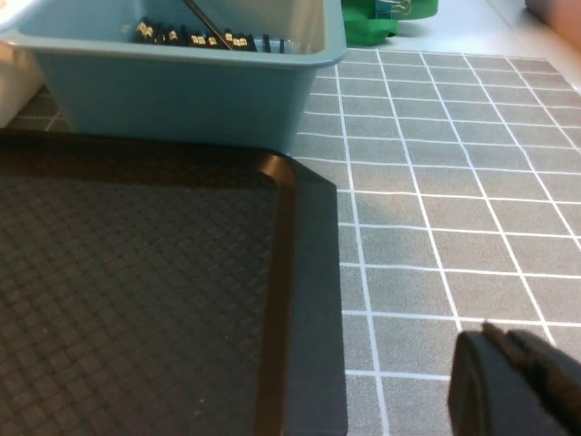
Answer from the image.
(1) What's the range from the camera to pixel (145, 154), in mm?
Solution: around 412 mm
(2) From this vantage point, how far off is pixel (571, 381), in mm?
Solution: around 91 mm
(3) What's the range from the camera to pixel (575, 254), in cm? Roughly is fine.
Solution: around 36 cm
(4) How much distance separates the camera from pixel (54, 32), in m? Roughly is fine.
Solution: around 0.42 m
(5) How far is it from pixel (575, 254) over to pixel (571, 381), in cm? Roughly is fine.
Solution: around 31 cm
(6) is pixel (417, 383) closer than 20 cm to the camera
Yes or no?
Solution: no
